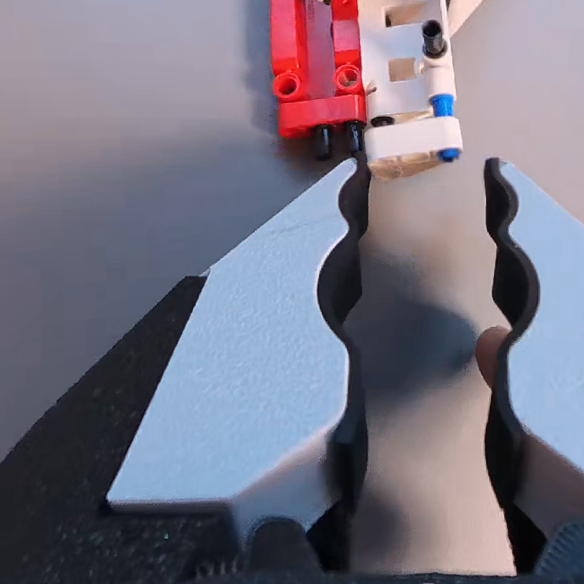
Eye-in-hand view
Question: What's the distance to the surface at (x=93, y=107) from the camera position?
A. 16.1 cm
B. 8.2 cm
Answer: A

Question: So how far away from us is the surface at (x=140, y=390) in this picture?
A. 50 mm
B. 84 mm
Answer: B

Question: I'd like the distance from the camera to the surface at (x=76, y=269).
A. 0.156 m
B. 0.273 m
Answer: A

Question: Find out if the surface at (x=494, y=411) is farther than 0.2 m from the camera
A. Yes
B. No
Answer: B

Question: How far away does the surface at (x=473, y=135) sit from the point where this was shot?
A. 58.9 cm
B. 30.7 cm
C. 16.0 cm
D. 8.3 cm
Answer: C

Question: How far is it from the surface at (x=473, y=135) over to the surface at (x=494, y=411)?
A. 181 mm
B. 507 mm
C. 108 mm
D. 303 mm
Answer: C

